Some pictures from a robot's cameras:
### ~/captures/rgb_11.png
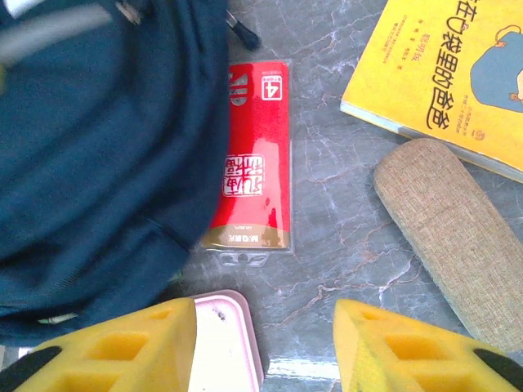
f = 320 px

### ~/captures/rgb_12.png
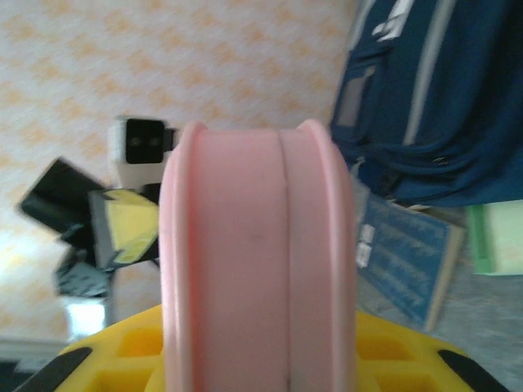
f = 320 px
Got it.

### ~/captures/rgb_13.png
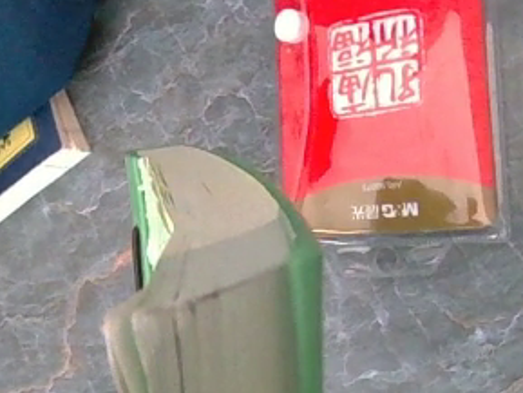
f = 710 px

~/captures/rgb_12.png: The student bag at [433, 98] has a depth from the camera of 29.6 cm.
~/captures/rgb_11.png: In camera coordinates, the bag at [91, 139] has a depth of 19.3 cm.
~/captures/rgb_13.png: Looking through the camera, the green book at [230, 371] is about 5.5 cm away.
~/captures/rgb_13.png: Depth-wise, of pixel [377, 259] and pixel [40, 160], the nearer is pixel [377, 259].
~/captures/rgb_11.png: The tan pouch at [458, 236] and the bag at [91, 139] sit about 24.5 cm from each other.
